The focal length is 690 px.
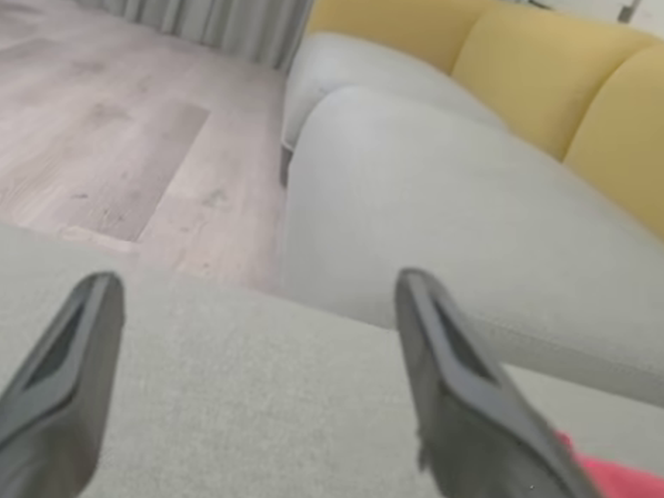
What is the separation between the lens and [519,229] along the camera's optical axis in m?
0.818

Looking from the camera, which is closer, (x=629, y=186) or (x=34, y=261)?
(x=34, y=261)

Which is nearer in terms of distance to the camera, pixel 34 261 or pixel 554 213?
pixel 34 261

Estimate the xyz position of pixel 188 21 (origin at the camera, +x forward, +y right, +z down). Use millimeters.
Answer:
(3542, -758, -1195)

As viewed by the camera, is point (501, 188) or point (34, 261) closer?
point (34, 261)

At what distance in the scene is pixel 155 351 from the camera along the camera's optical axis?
0.324m

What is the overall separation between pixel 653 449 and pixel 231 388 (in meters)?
0.255

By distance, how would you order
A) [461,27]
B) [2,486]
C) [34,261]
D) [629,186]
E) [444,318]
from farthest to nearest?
[461,27]
[629,186]
[34,261]
[444,318]
[2,486]

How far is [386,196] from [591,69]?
1.086 metres

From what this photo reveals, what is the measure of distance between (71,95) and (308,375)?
1.838 m

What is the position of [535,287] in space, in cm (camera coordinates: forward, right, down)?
(69.1, 19.3, 3.6)

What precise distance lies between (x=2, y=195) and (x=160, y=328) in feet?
3.379

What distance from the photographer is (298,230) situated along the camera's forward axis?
1.034m

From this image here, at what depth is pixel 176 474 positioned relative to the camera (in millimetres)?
255

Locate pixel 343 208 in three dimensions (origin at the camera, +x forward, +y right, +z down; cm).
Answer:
(86.2, 1.2, -5.1)

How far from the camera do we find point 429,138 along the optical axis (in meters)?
1.155

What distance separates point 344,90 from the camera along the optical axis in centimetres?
152.5

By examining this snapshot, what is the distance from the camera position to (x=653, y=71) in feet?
4.844

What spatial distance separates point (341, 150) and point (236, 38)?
8.884 feet

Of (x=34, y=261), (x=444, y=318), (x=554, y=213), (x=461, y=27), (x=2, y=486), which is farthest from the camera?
(x=461, y=27)

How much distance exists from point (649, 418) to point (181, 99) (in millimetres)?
2082

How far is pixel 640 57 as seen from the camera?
1.585 metres

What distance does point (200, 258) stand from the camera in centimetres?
128.8
